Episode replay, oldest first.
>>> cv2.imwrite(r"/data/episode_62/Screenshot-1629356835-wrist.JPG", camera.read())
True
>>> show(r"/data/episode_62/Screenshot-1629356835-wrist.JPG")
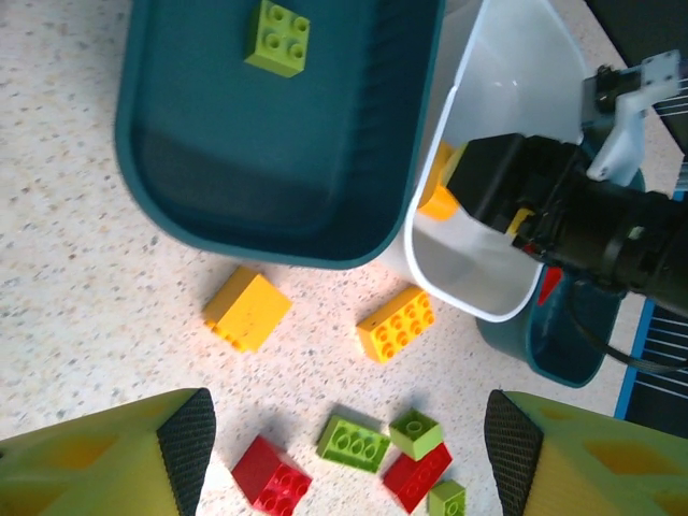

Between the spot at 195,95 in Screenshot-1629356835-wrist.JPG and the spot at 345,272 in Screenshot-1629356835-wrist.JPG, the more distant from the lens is the spot at 345,272 in Screenshot-1629356835-wrist.JPG.
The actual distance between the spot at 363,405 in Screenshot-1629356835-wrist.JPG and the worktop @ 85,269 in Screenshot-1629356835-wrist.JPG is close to 0.231 meters.
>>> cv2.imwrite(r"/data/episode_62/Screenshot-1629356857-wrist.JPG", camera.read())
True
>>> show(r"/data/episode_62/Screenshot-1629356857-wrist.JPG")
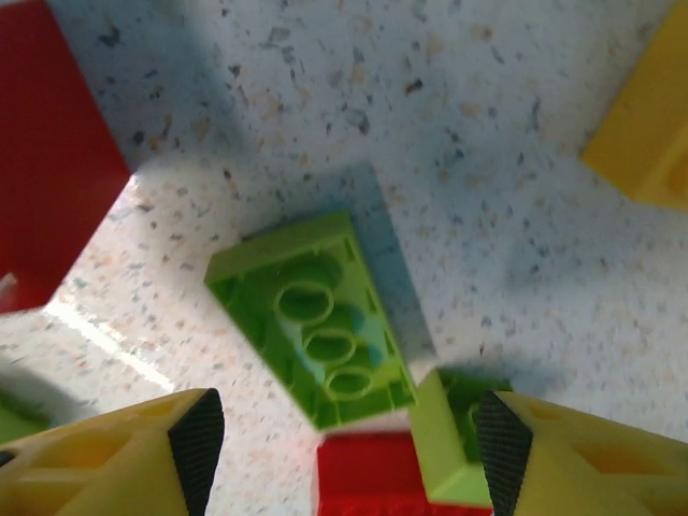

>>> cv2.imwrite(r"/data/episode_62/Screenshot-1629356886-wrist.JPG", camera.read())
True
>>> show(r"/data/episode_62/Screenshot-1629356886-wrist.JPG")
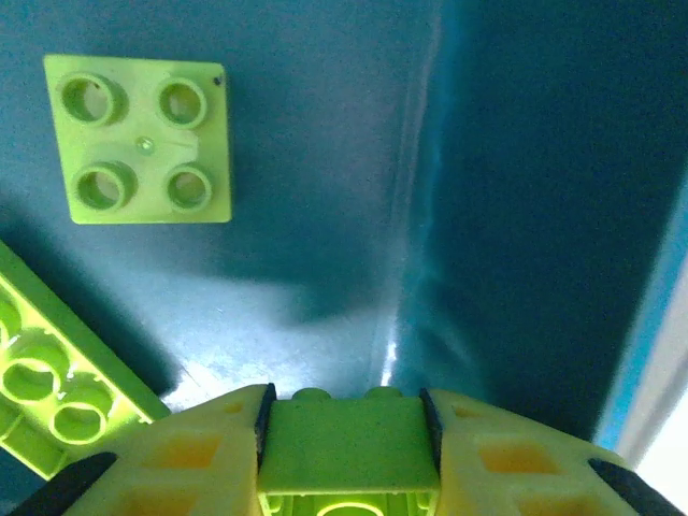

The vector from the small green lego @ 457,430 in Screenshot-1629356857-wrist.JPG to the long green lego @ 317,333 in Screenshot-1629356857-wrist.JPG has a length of 0.052 meters.
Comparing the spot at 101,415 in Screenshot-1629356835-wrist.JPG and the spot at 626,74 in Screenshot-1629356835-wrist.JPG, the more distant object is the spot at 626,74 in Screenshot-1629356835-wrist.JPG.
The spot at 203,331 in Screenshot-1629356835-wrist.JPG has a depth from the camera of 0.263 meters.
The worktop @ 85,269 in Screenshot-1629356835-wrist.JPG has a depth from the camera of 0.223 meters.
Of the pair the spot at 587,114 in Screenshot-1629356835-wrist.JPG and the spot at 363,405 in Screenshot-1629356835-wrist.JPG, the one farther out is the spot at 363,405 in Screenshot-1629356835-wrist.JPG.
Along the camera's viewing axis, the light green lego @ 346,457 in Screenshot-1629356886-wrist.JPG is 0.075 meters out.
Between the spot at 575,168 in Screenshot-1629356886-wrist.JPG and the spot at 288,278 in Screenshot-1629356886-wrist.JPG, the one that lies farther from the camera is the spot at 288,278 in Screenshot-1629356886-wrist.JPG.
